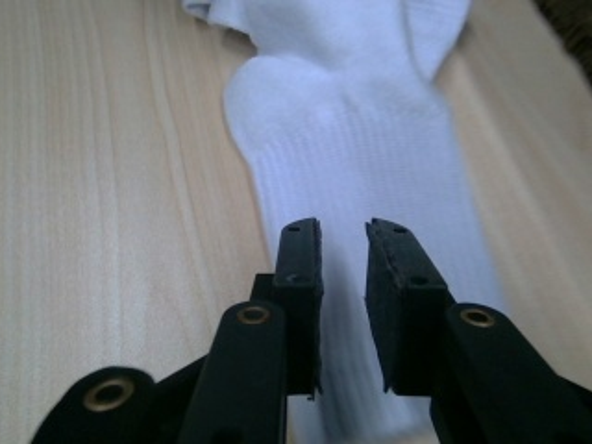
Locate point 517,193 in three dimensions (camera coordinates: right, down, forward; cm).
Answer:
(8.2, -1.1, 14.6)

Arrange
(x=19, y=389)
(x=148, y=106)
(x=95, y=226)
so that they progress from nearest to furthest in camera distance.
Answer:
(x=19, y=389)
(x=95, y=226)
(x=148, y=106)

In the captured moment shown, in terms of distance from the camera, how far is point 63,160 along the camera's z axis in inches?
5.74

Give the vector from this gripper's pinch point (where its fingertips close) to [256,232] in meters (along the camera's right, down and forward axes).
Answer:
(-0.024, -0.003, 0.024)

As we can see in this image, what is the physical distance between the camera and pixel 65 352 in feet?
0.390

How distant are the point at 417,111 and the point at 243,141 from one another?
6.6 cm

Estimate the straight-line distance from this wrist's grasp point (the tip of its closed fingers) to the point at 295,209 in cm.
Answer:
2.1

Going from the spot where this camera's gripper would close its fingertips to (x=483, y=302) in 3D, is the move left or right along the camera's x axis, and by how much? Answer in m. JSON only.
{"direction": "right", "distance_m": 0.048}

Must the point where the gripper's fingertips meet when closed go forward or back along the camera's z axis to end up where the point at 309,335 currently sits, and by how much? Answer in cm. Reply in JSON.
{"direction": "back", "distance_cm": 4.0}

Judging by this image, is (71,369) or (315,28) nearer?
(71,369)

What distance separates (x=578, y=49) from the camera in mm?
170

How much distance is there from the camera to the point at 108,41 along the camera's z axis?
171 mm

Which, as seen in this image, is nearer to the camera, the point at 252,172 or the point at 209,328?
the point at 209,328

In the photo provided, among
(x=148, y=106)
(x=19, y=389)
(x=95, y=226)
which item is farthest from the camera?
(x=148, y=106)

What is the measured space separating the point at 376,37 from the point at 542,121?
2.98 inches

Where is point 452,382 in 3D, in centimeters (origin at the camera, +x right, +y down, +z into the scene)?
(2.6, 2.6, 6.5)

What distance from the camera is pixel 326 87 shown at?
0.497 ft

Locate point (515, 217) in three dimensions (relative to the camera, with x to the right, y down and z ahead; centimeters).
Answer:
(7.9, -0.2, 14.2)

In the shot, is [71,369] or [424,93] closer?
[71,369]

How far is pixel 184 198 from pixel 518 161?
0.126m

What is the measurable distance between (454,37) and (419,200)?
3.44 inches

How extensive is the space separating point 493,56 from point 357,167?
0.094 meters

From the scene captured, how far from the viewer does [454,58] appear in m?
0.173

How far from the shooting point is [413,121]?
147 millimetres

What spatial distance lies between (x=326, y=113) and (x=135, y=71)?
0.081 m

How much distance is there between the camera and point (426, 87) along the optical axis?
155 mm

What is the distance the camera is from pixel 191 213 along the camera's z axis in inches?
5.45
